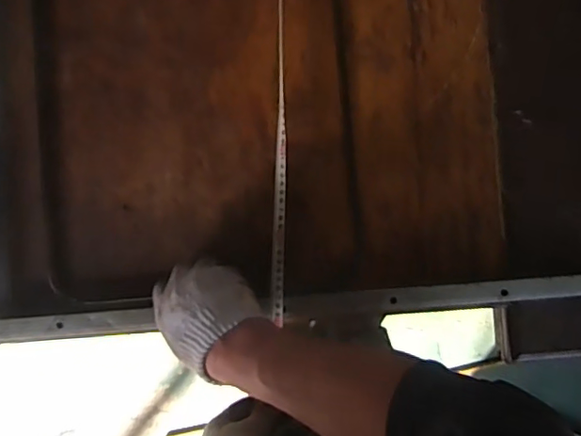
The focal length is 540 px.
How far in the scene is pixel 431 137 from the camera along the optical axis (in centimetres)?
64.8

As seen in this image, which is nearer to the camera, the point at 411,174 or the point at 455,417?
the point at 455,417

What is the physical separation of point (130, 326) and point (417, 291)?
340 mm

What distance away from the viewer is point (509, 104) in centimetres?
64.4

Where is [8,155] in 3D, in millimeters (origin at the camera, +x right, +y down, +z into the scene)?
(-334, -76, 654)

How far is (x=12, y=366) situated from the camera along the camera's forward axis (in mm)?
1466

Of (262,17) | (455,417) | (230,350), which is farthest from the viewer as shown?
(262,17)

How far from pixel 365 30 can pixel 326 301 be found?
1.097 feet

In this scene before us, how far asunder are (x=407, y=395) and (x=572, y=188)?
1.311 feet

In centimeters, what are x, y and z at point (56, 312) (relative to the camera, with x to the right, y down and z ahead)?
(-27.2, 10.8, 65.3)

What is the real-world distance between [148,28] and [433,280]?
0.464m

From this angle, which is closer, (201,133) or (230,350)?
(230,350)

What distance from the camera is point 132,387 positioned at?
4.765ft

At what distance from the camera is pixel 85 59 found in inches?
25.79

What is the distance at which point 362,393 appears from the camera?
46.0 centimetres

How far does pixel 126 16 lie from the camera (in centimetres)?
65.3

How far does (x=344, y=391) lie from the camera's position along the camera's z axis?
46.7cm

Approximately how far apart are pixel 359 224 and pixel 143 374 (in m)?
0.995

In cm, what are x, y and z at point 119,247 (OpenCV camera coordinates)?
(-20.2, 3.3, 65.7)

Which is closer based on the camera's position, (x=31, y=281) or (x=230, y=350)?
(x=230, y=350)

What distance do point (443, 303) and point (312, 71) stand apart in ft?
1.048

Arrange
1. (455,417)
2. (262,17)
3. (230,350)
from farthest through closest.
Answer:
(262,17), (230,350), (455,417)

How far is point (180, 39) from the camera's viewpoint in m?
0.652
